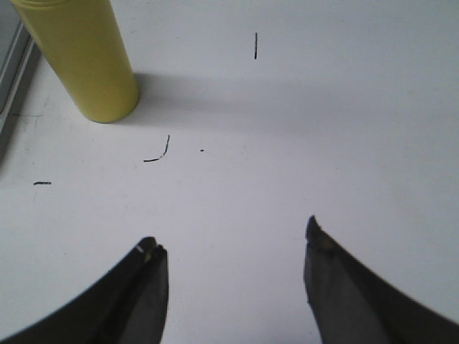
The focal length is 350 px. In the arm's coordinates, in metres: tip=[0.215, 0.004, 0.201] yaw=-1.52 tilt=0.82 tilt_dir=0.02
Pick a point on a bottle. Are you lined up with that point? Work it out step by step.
Bottle: pixel (75, 32)
Going straight down, the gripper lands at: (228, 308)
Gap right in the picture ≈ -0.106 m
Gap up in the picture ≈ 0.172 m
Picture right, in the arm's axes = (cos(yaw), sin(yaw)) = (cos(-1.52), sin(-1.52)) = (0.051, -0.999)
Picture up, in the arm's axes = (-sin(yaw), cos(yaw)) = (0.999, 0.051)
Move = gap right × picture right + gap up × picture up = -0.106 × (0.051, -0.999) + 0.172 × (0.999, 0.051) = (0.166, 0.115) m
New position = tip + move = (0.215, 0.004) + (0.166, 0.115) = (0.381, 0.119) m
Distance to move = √(0.166² + 0.115²) = 0.202 m
Lined up (within 0.02 m)? 0.202 ≥ 0.02, so no
